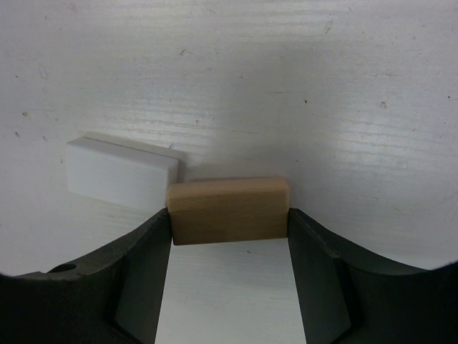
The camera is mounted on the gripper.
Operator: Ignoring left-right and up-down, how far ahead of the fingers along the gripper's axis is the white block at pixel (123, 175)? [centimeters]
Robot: 1.2 cm
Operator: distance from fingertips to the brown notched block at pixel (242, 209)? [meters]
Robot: 0.014 m
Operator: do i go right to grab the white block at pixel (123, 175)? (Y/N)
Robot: N
